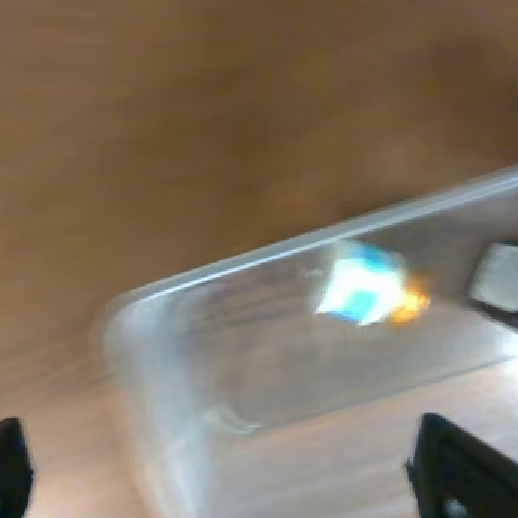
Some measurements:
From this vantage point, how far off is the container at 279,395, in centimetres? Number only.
31.4
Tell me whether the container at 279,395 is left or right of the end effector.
right
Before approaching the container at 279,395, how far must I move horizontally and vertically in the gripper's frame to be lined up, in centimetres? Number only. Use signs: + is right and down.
3.5, 13.9
